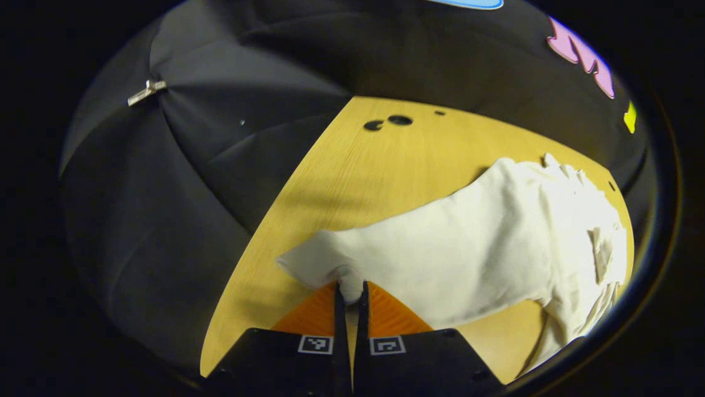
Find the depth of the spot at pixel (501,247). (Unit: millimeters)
175 mm
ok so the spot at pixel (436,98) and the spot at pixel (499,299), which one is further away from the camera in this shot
The spot at pixel (436,98)
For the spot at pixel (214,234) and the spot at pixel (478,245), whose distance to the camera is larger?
The spot at pixel (214,234)
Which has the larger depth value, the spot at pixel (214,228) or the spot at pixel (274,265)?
The spot at pixel (214,228)
